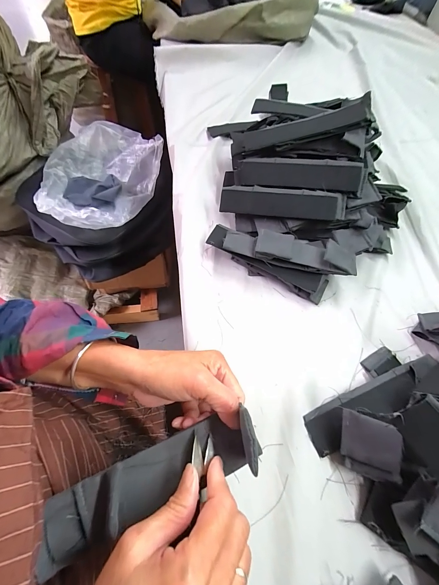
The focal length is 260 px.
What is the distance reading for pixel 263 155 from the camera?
44.8 centimetres

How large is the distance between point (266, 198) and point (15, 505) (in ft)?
1.445

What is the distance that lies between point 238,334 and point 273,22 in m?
1.181

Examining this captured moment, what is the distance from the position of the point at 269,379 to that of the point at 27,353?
26.3 cm

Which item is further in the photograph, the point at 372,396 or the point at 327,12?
the point at 327,12

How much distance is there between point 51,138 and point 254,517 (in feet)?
3.986

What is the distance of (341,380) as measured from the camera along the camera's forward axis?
1.110 feet

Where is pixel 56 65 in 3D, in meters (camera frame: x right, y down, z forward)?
(-0.585, -0.813, 0.941)

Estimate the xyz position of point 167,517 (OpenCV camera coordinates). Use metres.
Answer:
(-0.035, 0.151, 0.176)

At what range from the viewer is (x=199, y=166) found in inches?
22.29

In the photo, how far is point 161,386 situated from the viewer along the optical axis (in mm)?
216

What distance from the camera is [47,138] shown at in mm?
938

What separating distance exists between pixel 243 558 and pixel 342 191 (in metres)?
0.453

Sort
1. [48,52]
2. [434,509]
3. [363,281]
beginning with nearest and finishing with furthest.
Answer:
[434,509]
[363,281]
[48,52]

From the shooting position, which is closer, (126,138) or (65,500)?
(65,500)

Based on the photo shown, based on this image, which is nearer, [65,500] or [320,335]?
[65,500]

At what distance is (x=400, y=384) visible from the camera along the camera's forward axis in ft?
1.053

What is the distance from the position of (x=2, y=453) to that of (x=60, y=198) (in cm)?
84.1

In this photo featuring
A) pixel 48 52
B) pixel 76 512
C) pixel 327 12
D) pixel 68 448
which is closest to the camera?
pixel 76 512

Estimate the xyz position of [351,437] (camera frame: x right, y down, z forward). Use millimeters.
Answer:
(140, 154, 278)

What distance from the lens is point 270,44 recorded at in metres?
0.988

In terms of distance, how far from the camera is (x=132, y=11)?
44.75 inches

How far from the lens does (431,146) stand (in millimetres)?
717
